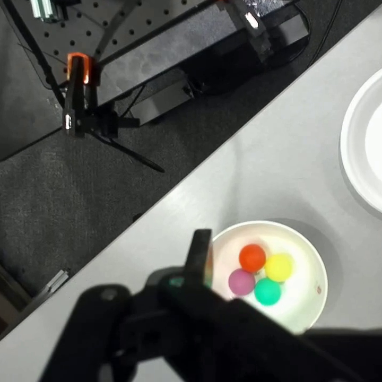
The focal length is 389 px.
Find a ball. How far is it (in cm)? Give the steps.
Pixel: (252, 258)
Opposite edges: (240, 264), (265, 251)
Size in the image = √((265 − 240)² + (264 − 251)²) = 28 px
True size ≈ 4.0 cm
Depth = focal length × true size / size in the image = 389 × 4.0 / 28 = 55.6 cm
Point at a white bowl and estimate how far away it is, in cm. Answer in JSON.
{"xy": [306, 270], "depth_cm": 54.7}
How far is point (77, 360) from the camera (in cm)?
8.5
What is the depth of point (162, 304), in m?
0.11
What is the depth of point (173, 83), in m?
1.27
